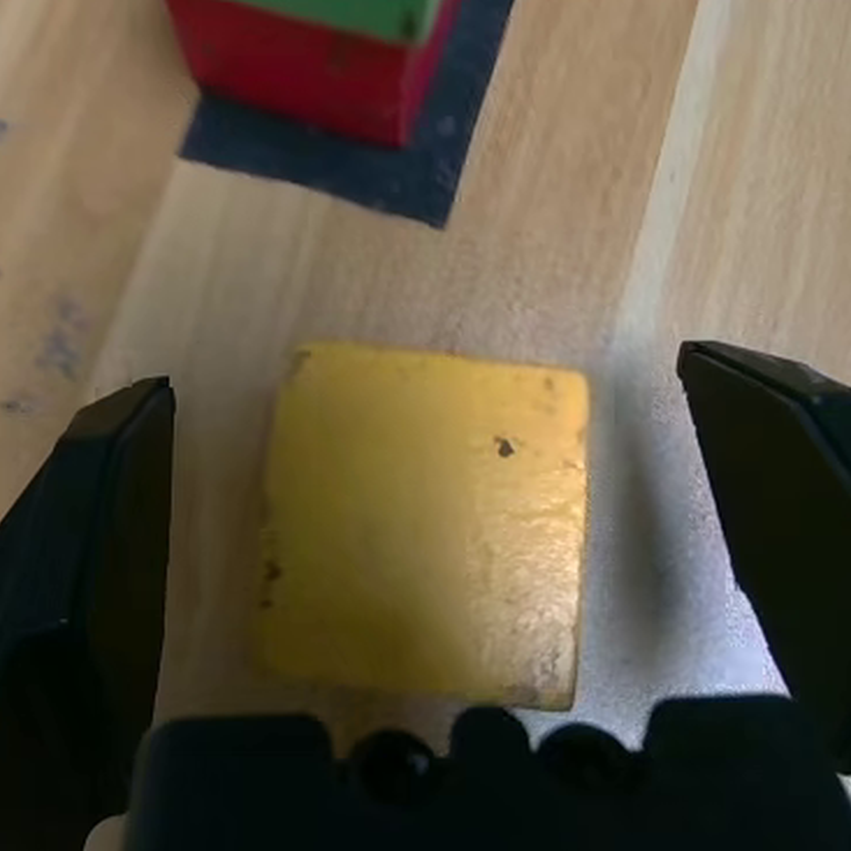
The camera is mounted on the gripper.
Operator: In this picture, how far from the camera is the yellow block near x=425, y=527 (millimetres)? No need to be exact. Answer in JSON.
Robot: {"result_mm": 105}
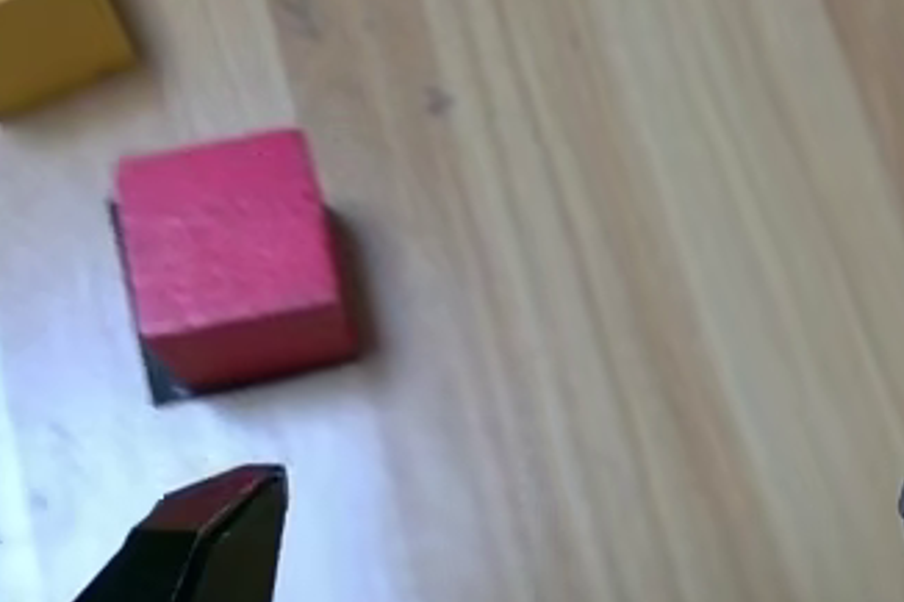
Operator: In this picture, how far from the camera is the red block near x=228, y=253 (millimetres)? No need to be exact. Answer in JSON.
Robot: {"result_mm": 219}
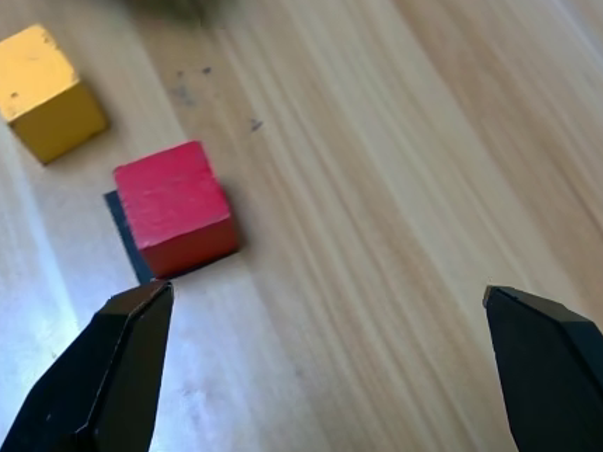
Operator: In this picture, how far from the camera is the yellow block near x=38, y=91 (millimetres)? No need to be exact. Answer in JSON.
Robot: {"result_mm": 244}
